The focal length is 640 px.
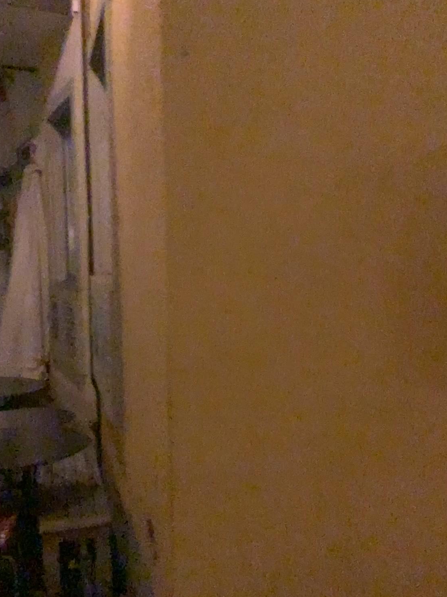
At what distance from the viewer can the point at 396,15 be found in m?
1.79

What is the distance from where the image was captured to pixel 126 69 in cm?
292

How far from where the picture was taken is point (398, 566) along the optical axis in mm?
1941

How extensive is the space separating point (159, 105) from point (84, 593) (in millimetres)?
2342

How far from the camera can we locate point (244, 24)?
1.84 m

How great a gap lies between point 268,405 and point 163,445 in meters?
0.38

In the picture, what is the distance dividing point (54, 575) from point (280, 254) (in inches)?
86.0

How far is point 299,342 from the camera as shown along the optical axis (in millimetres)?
1909

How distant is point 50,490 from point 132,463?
87cm

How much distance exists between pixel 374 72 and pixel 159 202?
716 mm

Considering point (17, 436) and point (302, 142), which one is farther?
point (17, 436)

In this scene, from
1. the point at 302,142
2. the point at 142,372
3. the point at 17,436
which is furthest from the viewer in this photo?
the point at 17,436

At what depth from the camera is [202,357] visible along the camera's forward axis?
1.95m

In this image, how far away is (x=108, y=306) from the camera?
130 inches

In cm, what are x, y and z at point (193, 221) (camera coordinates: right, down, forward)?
(-9, -23, 191)

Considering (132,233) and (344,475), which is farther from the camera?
(132,233)

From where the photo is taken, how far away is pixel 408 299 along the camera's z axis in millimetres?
1862

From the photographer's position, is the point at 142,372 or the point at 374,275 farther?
the point at 142,372

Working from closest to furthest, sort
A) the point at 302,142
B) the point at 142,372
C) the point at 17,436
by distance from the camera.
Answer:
the point at 302,142 < the point at 142,372 < the point at 17,436

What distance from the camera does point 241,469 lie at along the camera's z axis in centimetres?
197

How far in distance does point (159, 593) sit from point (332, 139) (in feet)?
5.71

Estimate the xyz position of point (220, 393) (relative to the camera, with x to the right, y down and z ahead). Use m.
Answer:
(-0.01, 0.29, 1.95)

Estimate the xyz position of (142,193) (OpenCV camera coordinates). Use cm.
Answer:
(-35, -45, 277)
